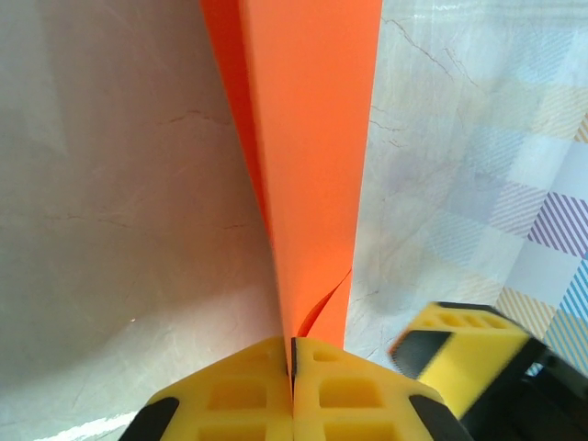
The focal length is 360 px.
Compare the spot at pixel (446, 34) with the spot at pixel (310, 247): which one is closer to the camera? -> spot at pixel (310, 247)
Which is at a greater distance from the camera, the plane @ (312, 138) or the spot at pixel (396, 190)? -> spot at pixel (396, 190)
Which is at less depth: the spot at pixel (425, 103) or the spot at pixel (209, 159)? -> spot at pixel (209, 159)
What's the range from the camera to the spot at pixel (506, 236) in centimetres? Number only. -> 42.0
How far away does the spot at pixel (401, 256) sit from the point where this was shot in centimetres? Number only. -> 20.0
